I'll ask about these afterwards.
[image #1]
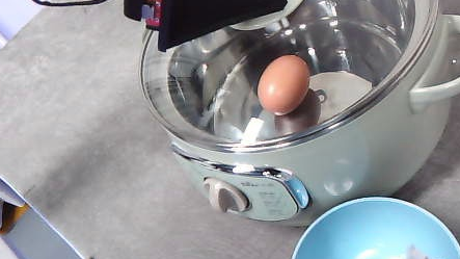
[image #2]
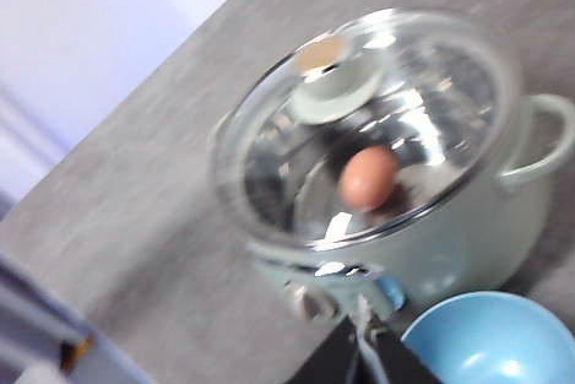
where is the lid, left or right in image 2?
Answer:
Right.
